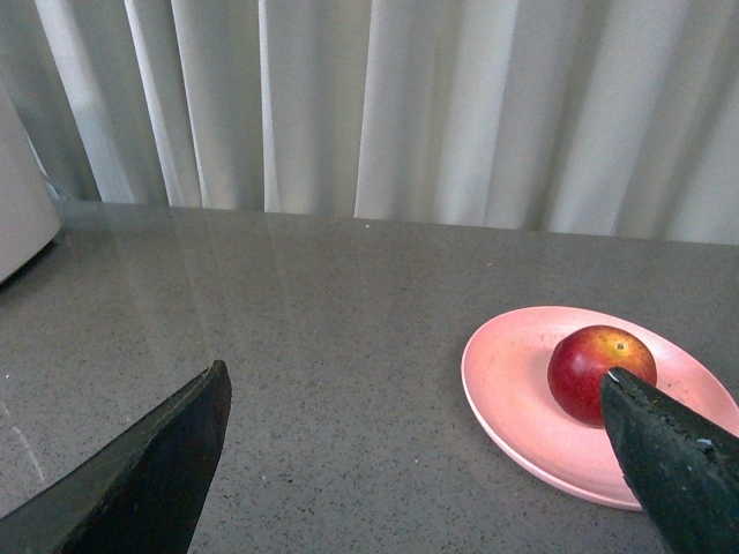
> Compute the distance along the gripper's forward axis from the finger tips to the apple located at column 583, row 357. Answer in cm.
20.5 centimeters.
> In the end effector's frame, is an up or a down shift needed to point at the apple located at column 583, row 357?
Down.
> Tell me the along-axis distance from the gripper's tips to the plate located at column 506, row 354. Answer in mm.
281 millimeters.
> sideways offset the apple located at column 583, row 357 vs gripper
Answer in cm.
16.0 centimeters right.
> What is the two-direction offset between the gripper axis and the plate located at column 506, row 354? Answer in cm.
12.8 centimeters right, then 21.9 centimeters down.
